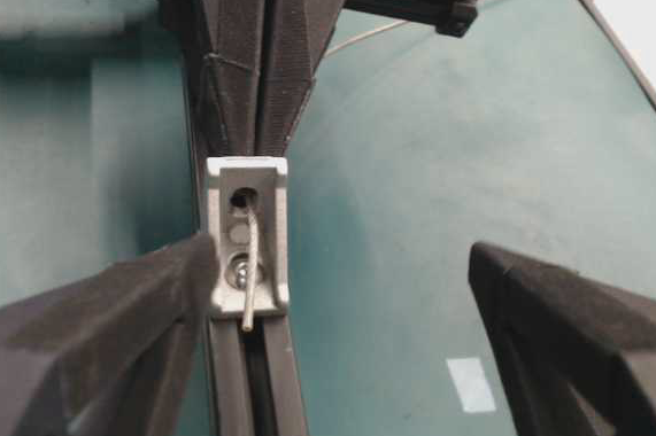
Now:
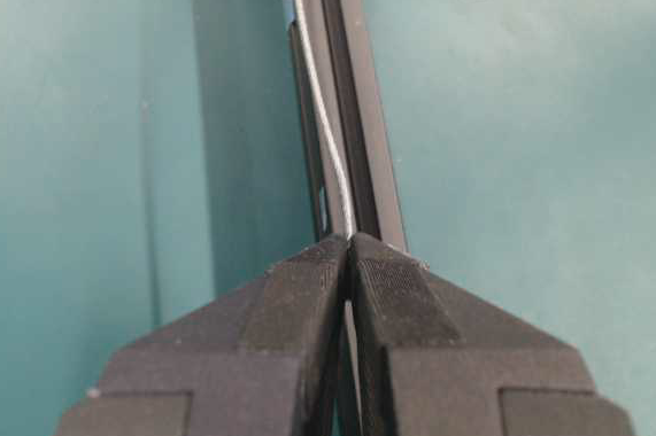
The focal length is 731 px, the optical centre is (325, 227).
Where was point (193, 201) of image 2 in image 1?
out of view
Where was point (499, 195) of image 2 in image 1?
out of view
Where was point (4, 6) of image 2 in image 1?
out of view
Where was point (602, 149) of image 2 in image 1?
out of view
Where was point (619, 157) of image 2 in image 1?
out of view
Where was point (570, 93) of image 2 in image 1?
out of view
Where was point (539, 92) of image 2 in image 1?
out of view
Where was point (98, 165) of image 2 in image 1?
out of view
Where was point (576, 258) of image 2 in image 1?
out of view
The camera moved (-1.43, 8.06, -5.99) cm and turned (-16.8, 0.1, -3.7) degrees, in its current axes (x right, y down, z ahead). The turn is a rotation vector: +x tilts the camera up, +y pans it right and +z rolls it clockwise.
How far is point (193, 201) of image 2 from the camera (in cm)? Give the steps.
In image 1: out of view, so can't triangulate
Depth ≈ 21.9 cm
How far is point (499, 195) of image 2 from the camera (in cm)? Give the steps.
In image 1: out of view, so can't triangulate
Depth ≈ 24.2 cm
